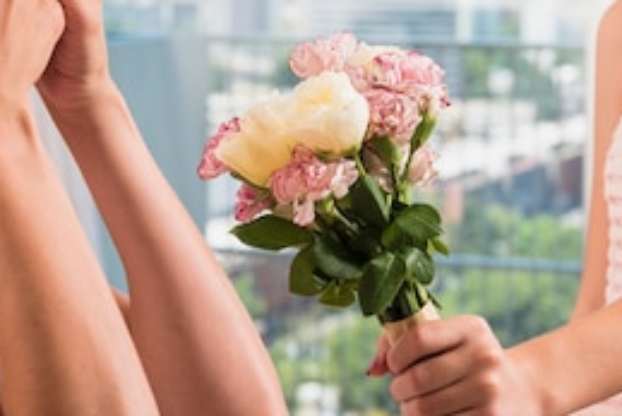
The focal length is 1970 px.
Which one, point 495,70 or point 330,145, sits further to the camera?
point 495,70

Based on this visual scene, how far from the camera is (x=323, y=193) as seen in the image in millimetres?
1502

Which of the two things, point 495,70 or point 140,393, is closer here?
point 140,393

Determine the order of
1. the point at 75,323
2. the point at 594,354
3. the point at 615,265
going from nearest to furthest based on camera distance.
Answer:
the point at 75,323, the point at 594,354, the point at 615,265

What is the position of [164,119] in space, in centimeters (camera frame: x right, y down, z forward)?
(-40, -24, 541)

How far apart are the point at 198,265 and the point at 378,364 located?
0.19 metres

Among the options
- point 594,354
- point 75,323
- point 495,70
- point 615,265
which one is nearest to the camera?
point 75,323

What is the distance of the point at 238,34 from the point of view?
5.45 m

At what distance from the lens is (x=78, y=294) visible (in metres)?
1.42

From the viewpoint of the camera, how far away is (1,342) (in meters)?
1.41

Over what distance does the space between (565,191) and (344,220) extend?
3727 millimetres

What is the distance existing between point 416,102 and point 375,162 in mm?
58

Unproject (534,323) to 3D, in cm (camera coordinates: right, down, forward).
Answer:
(60, 31, 533)

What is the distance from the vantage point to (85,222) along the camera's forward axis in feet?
15.9

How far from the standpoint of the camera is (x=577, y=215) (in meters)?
5.18

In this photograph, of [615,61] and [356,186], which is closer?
[356,186]

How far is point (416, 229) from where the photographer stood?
1544mm

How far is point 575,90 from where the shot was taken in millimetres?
5154

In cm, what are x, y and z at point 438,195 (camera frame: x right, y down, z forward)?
(35, -3, 541)

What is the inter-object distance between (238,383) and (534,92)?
3.57 metres

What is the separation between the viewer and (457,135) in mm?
5371

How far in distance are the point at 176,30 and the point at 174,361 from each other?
3.81 meters

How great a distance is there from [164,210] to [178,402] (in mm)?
169
